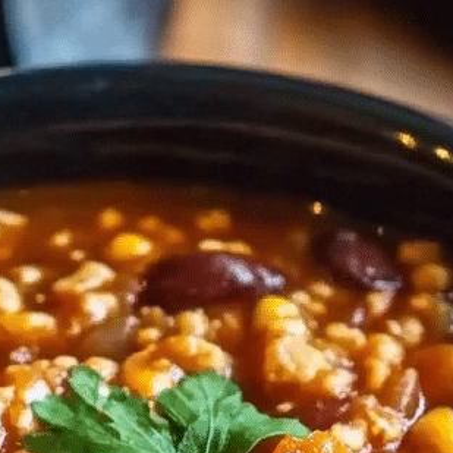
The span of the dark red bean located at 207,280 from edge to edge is 0.7 cm.
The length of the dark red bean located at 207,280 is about 2.0 cm.
